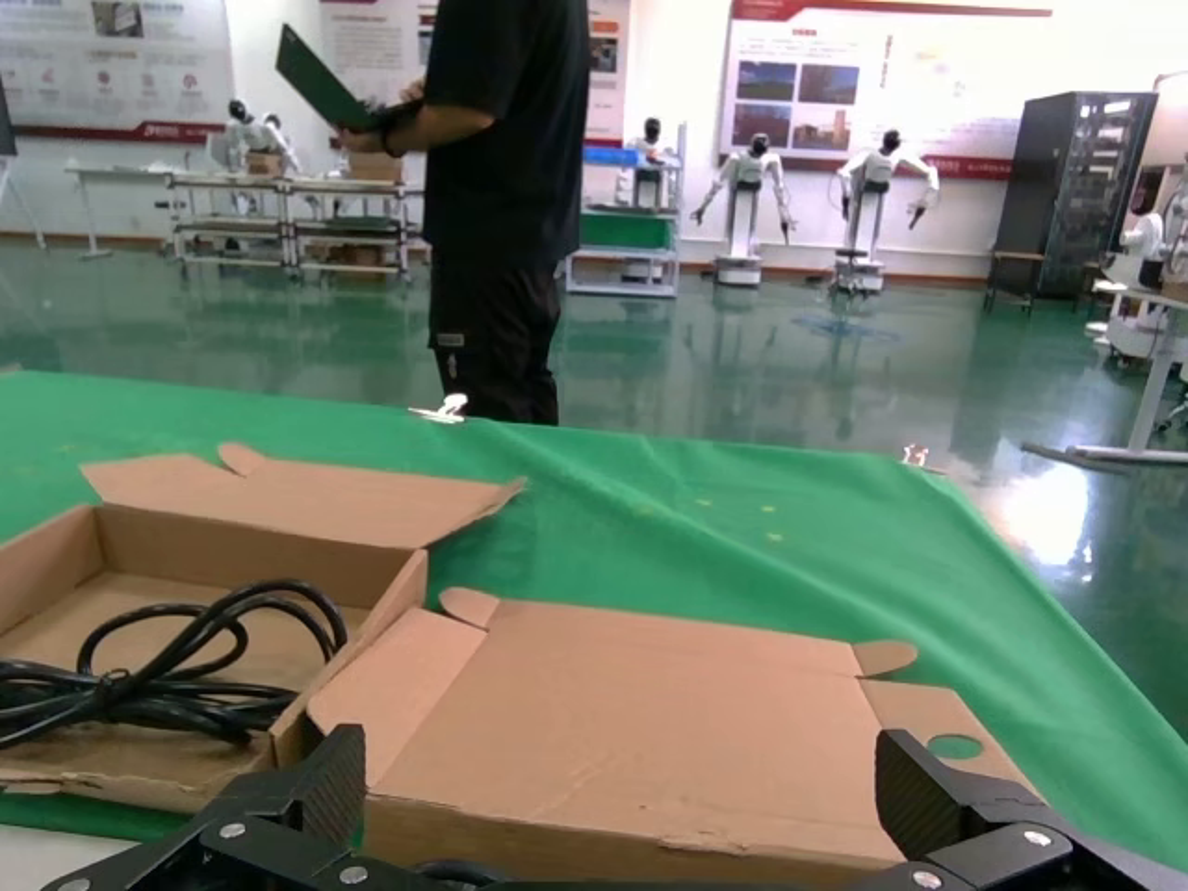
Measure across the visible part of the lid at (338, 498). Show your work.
Actual size ≈ 31.9 cm
Endpoints: (84, 467), (486, 517)
Size in pixels = √((486 - 84)² + (517 - 467)²) = 405 px
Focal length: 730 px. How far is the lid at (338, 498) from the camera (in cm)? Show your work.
Distance from the camera = focal length · actual size / size in pixels = 730 · 31.9 / 405 = 57.5 cm
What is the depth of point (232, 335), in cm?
403.0
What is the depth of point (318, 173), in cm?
606.7
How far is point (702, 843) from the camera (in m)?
0.291
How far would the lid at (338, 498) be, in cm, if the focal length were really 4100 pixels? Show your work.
Distance from the camera = focal length · actual size / size in pixels = 4100 · 31.9 / 405 = 322.9 cm
